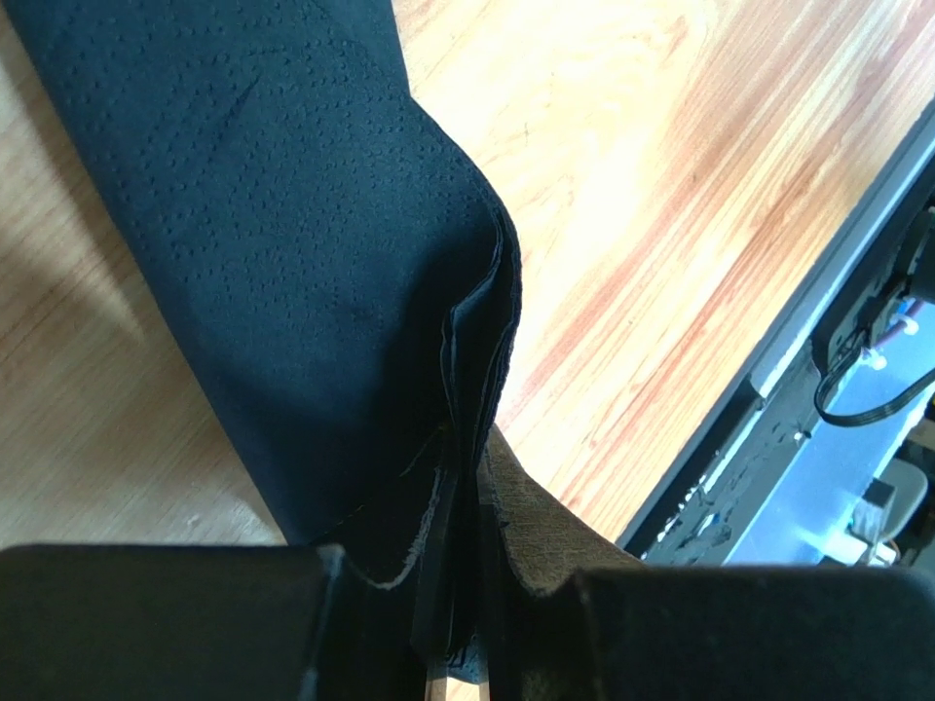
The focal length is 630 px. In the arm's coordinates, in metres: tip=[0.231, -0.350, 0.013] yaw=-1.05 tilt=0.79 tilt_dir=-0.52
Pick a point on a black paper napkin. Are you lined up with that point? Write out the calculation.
Black paper napkin: at (303, 264)
Going straight down, the gripper lands at: (443, 422)
Gap right in the image ≈ -0.035 m
Gap up in the image ≈ 0.051 m
Image right, in the arm's axes = (cos(yaw), sin(yaw)) = (cos(-1.05), sin(-1.05)) = (0.498, -0.867)
Image up, in the arm's axes = (-sin(yaw), cos(yaw)) = (0.867, 0.498)
Move = gap right · image right + gap up · image up = -0.035 · (0.498, -0.867) + 0.051 · (0.867, 0.498) = (0.027, 0.056) m
Goal = tip + move = (0.231, -0.350) + (0.027, 0.056) = (0.258, -0.294) m
Length of the move = √(0.027² + 0.056²) = 0.062 m
Lined up (within 0.02 m)? 0.062 ≥ 0.02, so no
